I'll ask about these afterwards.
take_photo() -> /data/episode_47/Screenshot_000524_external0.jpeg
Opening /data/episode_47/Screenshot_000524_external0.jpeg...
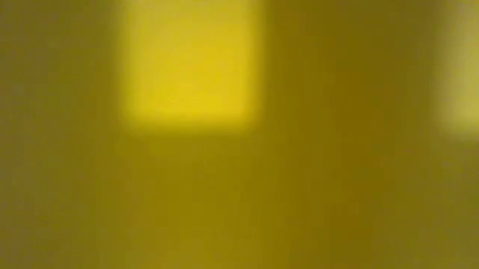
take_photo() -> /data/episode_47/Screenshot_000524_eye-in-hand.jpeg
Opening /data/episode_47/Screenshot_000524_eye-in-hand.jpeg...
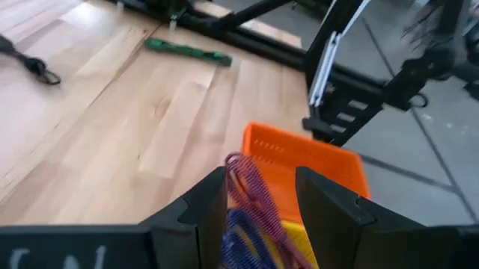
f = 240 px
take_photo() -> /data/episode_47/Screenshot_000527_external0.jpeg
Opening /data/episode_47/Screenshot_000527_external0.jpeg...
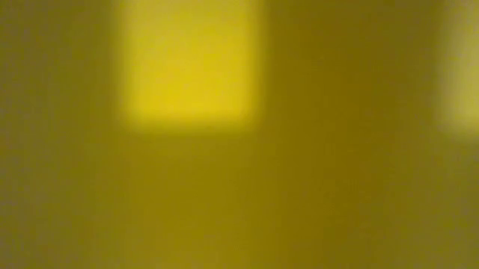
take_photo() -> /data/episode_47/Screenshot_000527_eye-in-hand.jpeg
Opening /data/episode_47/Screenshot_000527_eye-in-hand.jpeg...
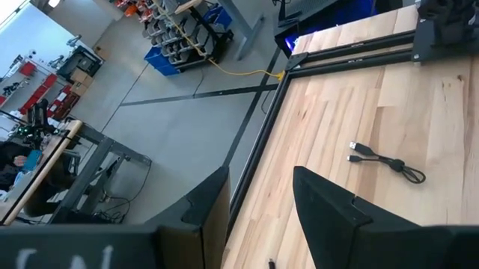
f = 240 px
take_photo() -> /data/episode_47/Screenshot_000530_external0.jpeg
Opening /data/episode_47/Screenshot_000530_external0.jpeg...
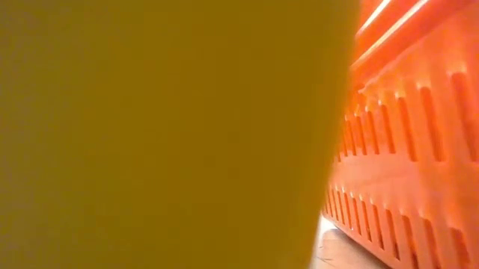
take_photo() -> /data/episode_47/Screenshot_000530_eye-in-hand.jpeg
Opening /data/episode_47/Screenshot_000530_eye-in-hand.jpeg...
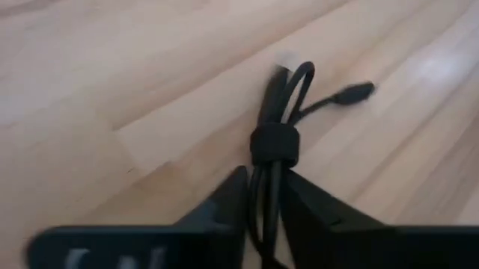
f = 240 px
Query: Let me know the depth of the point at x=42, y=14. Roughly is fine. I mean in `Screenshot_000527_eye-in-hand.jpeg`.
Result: Its depth is about 513 centimetres.
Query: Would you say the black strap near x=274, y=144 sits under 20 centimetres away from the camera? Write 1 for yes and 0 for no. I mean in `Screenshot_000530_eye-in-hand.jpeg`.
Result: 1
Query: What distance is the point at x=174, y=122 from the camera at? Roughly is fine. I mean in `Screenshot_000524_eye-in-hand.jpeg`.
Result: I'd estimate 35 centimetres.
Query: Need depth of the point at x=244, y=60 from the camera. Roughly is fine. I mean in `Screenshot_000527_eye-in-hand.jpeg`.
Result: It's 283 centimetres away.
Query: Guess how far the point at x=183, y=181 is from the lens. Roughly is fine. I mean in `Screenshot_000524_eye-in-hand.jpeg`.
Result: 29 centimetres from the camera.
